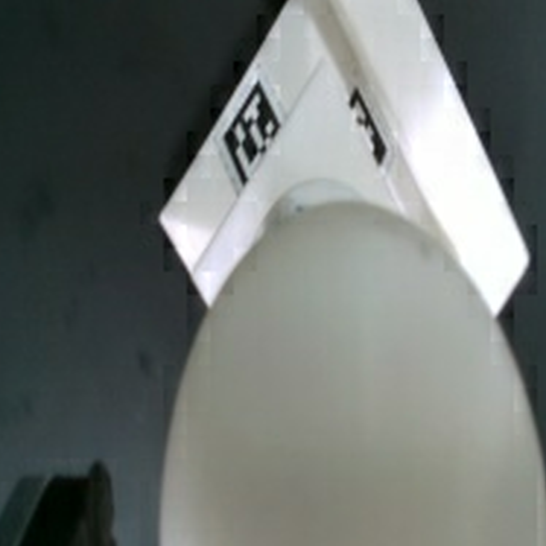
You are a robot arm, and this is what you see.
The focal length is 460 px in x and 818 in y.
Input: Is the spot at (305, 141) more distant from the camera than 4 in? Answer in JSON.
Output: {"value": true}
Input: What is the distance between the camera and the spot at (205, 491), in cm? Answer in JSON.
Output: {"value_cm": 7.8}
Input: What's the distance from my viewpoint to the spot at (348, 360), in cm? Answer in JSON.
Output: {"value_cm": 7.8}
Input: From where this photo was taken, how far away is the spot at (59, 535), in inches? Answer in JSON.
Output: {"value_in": 2.9}
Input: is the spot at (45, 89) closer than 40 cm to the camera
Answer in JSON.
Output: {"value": true}
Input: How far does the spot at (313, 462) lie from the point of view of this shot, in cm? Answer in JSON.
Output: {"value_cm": 7.8}
